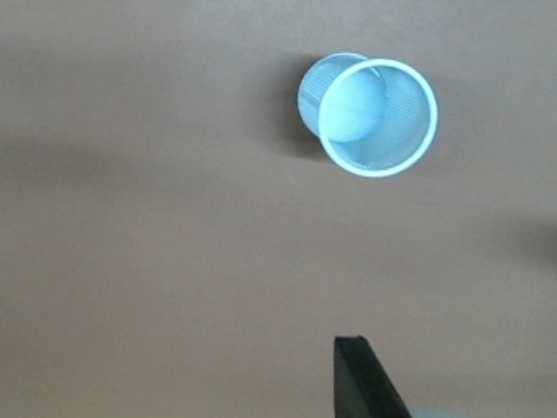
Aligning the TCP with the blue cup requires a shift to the right.
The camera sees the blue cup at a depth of 21.8 inches.
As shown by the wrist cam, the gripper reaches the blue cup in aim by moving up.
